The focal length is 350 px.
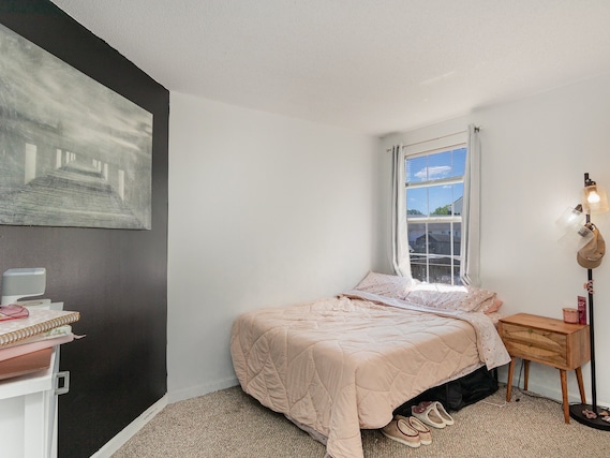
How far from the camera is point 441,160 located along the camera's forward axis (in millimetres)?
3817

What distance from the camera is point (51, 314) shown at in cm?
98

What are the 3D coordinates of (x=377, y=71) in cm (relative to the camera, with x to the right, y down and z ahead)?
(51, -112, 249)

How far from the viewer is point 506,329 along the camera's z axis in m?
2.78

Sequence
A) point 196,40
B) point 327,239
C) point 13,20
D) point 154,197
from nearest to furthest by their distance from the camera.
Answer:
point 13,20, point 196,40, point 154,197, point 327,239

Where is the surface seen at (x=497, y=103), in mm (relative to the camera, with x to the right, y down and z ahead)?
(1730, -1128, 3196)

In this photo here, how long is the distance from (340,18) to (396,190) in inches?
95.3

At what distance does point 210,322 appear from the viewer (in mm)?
2912

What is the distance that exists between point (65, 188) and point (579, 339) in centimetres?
343

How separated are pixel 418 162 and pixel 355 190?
78cm

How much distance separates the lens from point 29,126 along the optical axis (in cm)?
157

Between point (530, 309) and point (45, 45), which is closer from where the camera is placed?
point (45, 45)

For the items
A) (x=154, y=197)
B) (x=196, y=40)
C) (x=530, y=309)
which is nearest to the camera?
(x=196, y=40)

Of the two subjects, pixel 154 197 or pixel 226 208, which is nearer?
pixel 154 197

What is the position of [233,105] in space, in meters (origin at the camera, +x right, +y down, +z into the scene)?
(-0.64, -1.10, 3.08)

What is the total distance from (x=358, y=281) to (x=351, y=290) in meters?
0.18

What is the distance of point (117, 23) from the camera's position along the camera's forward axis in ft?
6.17

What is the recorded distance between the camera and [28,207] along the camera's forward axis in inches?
62.5

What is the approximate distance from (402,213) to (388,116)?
3.60 ft

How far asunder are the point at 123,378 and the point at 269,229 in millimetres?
1702

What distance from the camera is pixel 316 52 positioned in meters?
2.20

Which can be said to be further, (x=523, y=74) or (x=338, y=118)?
(x=338, y=118)

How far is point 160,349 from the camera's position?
2.59 metres
